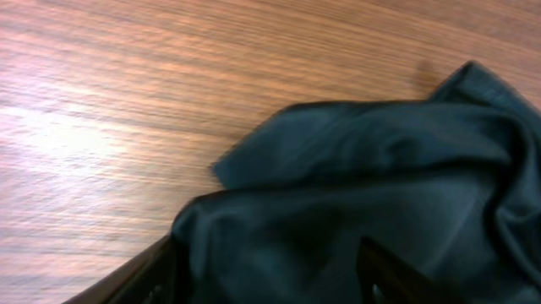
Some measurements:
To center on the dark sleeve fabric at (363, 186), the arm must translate right.
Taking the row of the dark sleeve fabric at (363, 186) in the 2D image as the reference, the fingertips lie below it.
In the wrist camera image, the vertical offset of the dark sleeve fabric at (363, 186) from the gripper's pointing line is 0.010 m up.
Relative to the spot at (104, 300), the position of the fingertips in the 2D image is higher.
